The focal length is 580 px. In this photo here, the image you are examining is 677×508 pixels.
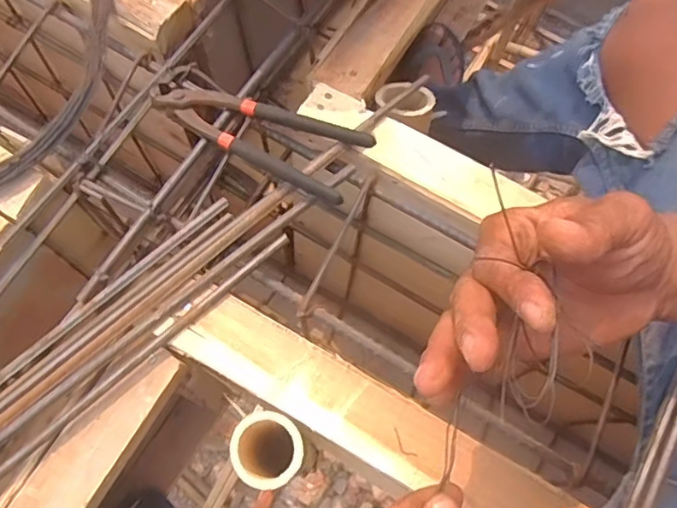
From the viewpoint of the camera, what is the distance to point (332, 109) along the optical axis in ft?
1.92

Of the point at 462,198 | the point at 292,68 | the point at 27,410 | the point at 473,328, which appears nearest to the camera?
the point at 473,328

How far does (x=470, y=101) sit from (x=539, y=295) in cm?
50.6

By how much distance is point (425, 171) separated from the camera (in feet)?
1.88

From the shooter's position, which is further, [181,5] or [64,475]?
[181,5]

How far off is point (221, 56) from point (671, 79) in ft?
1.66

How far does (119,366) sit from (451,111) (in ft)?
1.60

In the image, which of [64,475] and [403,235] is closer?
[64,475]

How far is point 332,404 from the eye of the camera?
0.48 metres

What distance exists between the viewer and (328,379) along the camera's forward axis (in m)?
0.49

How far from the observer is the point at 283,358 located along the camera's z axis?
493 millimetres

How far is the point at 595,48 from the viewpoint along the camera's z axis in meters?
0.49

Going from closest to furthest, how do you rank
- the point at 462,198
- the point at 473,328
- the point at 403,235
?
the point at 473,328
the point at 462,198
the point at 403,235

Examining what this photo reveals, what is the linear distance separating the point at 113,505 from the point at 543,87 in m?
0.64

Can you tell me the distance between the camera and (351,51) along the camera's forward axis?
61.9cm

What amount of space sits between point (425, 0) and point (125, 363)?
1.585 feet

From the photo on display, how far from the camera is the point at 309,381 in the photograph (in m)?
0.49

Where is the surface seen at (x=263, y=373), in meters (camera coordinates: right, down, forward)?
(-0.064, 0.102, 0.491)

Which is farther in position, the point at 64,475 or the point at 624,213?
the point at 64,475

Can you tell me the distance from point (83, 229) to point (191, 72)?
23.4cm

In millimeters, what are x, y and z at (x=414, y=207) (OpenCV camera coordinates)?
(74, -46, 571)

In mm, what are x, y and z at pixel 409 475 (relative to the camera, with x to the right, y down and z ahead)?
(57, 179, 470)

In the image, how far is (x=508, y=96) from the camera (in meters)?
0.61
